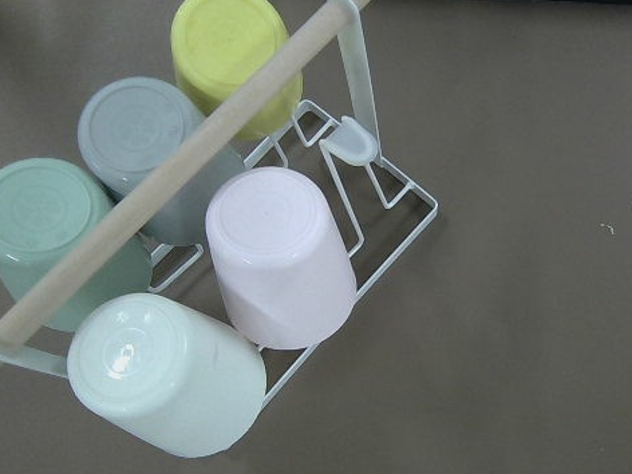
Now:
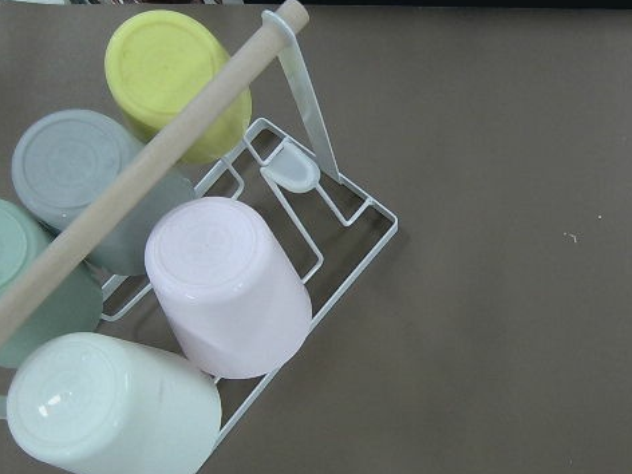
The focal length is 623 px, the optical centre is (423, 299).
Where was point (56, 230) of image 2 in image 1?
[119, 194]
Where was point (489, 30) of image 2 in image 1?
[532, 22]
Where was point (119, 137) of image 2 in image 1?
[183, 105]
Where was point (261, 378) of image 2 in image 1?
[303, 351]
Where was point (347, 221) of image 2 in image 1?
[388, 203]
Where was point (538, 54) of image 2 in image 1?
[580, 47]
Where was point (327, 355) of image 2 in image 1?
[363, 335]
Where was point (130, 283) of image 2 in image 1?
[175, 254]
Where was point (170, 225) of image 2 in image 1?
[231, 192]
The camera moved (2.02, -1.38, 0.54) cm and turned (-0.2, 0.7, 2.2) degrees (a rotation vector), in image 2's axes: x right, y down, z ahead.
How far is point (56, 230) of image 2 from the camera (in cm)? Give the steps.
Match in image 1: (119, 194)
Lens distortion: small
Corrected for the turn = (119, 194) rotated by (0.2, -0.7, -2.2) degrees = (105, 203)
Parallax in x = 105 − 56 = 49 px
Pixels from centre = 105 − 423 = -318 px
Depth = (focal length × move right − pixels from centre × move ahead) / parallax = (623 × 2.02 − (-318) × 0.54) / 49 = (1258.46 − (-171.72)) / 49 = 1430.18 / 49 = 29.2 cm
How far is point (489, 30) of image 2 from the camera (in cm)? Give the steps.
Match in image 1: (532, 22)
Lens distortion: small
Corrected for the turn = (532, 22) rotated by (0.2, -0.7, -2.2) degrees = (514, 16)
Parallax in x = 514 − 489 = 25 px
Pixels from centre = 514 − 423 = 91 px
Depth = (focal length × move right − pixels from centre × move ahead) / parallax = (623 × 2.02 − 91 × 0.54) / 25 = (1258.46 − 49.14) / 25 = 1209.32 / 25 = 48.4 cm
